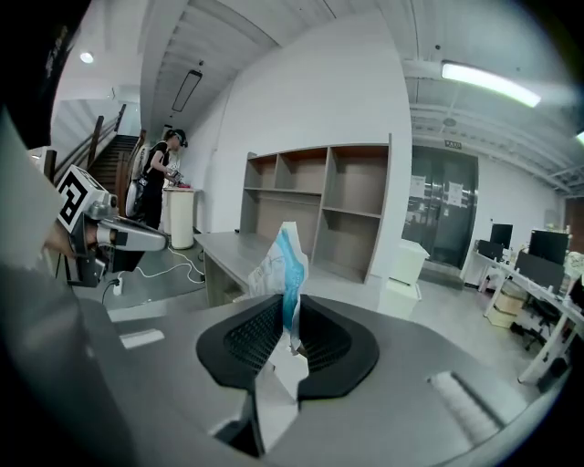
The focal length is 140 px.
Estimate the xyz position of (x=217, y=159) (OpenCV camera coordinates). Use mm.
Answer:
(-917, -863, 1461)

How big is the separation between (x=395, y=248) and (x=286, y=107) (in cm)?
113.8

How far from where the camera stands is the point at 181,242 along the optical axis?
138.7 centimetres

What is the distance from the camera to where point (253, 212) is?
1023 mm

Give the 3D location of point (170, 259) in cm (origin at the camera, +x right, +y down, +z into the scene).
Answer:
(-125.5, 30.7, 112.5)

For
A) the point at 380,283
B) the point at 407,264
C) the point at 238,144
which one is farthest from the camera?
the point at 238,144

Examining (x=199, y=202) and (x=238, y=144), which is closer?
(x=238, y=144)

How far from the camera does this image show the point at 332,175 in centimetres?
61.1

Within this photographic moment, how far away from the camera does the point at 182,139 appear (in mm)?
1300

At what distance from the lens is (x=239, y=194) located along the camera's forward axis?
1180 millimetres

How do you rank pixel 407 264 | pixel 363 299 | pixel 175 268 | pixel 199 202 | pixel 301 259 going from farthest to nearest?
pixel 199 202
pixel 175 268
pixel 407 264
pixel 363 299
pixel 301 259

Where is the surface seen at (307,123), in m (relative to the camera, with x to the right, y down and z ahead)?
(0.094, -0.655, 0.726)

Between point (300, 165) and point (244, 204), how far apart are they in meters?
0.479

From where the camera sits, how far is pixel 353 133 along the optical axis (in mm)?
579

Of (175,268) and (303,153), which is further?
(175,268)

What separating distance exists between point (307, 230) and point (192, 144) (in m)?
3.182

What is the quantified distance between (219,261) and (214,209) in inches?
48.14

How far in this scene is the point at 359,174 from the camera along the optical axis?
587mm

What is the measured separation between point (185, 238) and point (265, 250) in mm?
1334

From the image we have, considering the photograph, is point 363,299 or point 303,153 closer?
point 363,299

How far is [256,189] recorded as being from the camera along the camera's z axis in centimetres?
82.5

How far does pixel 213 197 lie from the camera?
154.1cm

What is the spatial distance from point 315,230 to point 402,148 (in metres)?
0.590
